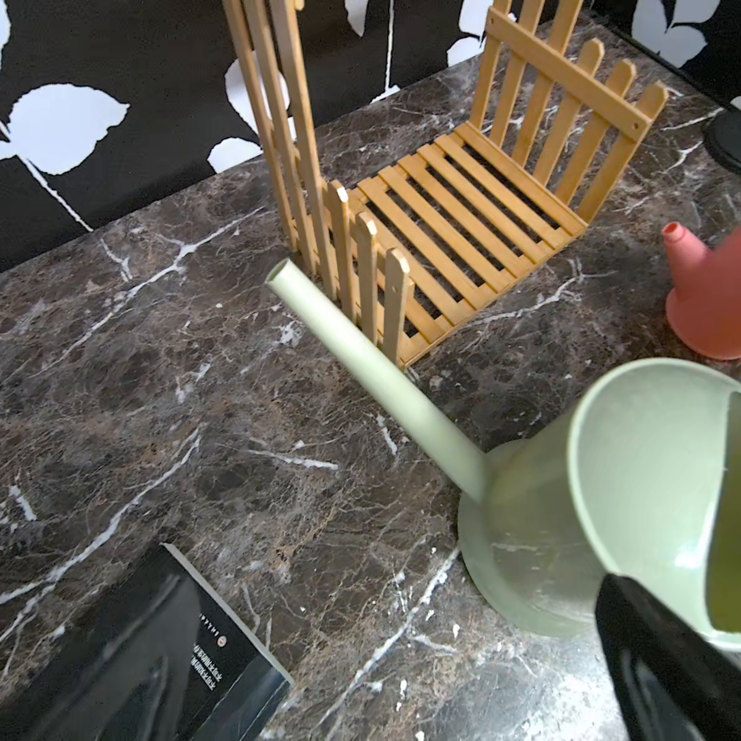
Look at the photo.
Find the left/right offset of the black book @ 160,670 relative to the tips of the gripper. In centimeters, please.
Probably 4.5 centimeters to the left.

